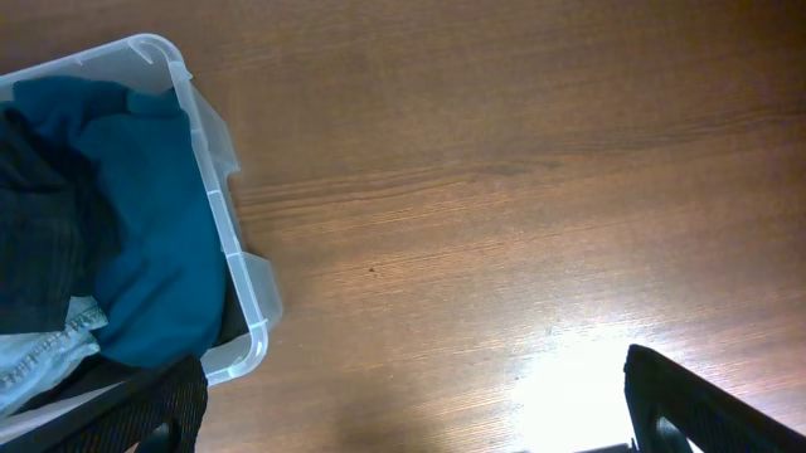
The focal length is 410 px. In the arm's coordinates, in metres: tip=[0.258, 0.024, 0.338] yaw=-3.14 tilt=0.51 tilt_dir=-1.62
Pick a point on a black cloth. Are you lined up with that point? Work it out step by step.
Black cloth: at (59, 239)
Going straight down, the gripper lands at: (391, 283)
Error right in the image ≈ -0.253 m
Error up in the image ≈ 0.039 m
Image right, in the arm's axes = (cos(yaw), sin(yaw)) = (cos(-3.14), sin(-3.14)) = (-1.000, -0.002)
Image up, in the arm's axes = (-sin(yaw), cos(yaw)) = (0.002, -1.000)
Move = error right · image right + error up · image up = -0.253 · (-1.000, -0.002) + 0.039 · (0.002, -1.000) = (0.253, -0.038) m
Target = tip + move = (0.258, 0.024) + (0.253, -0.038) = (0.511, -0.014) m
Distance to move = √(0.253² + (-0.038)²) = 0.256 m
Lined up (within 0.02 m)? 0.256 ≥ 0.02, so no
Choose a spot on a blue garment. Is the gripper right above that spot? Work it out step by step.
Blue garment: at (158, 293)
Going straight down, the gripper lands at: (391, 283)
Error right in the image ≈ -0.188 m
Error up in the image ≈ -0.003 m
Image right, in the arm's axes = (cos(yaw), sin(yaw)) = (cos(-3.14), sin(-3.14)) = (-1.000, -0.002)
Image up, in the arm's axes = (-sin(yaw), cos(yaw)) = (0.002, -1.000)
Move = error right · image right + error up · image up = -0.188 · (-1.000, -0.002) + (-0.003) · (0.002, -1.000) = (0.188, 0.003) m
Target = tip + move = (0.258, 0.024) + (0.188, 0.003) = (0.446, 0.027) m
Distance to move = √(0.188² + 0.003²) = 0.188 m
Lined up (within 0.02 m)? 0.188 ≥ 0.02, so no
